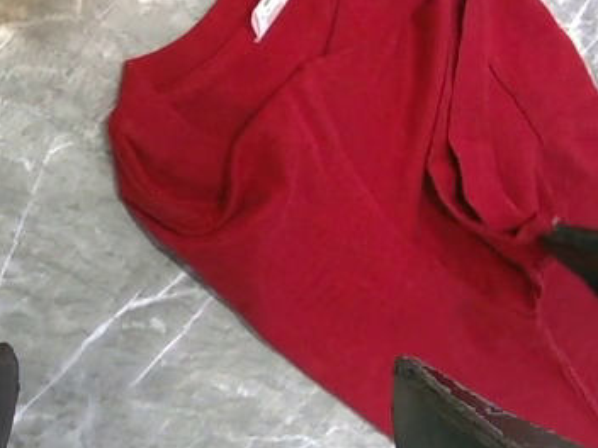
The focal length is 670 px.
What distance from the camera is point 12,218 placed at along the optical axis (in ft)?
0.845

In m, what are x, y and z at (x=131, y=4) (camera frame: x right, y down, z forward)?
(-0.071, -0.092, 0.283)

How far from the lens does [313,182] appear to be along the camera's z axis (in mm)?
337

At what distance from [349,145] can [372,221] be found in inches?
1.69

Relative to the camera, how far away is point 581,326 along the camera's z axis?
48.9cm

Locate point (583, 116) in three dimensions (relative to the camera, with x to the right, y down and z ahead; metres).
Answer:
(0.182, -0.068, 0.458)

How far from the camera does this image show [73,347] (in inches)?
10.81

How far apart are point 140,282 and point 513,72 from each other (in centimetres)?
26.0

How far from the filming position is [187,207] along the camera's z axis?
0.294 m

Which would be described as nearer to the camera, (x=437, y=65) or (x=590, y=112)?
(x=437, y=65)

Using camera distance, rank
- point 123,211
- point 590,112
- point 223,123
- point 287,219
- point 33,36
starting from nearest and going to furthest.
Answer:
point 33,36 → point 123,211 → point 223,123 → point 287,219 → point 590,112

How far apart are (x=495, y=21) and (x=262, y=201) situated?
194mm

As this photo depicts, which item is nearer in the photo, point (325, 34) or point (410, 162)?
point (325, 34)

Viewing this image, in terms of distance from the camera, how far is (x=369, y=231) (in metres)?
0.361

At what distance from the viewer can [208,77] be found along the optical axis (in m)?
0.299

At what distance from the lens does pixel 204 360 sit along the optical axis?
31.3 centimetres

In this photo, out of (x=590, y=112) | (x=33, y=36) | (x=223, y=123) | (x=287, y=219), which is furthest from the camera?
(x=590, y=112)

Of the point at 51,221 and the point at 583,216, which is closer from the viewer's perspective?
the point at 51,221

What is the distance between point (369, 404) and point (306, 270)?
93mm

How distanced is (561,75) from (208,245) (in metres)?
0.265

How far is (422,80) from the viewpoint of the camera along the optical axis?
0.372 m

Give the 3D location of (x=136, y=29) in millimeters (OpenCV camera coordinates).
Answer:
(-69, -82, 285)

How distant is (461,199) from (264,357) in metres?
0.148
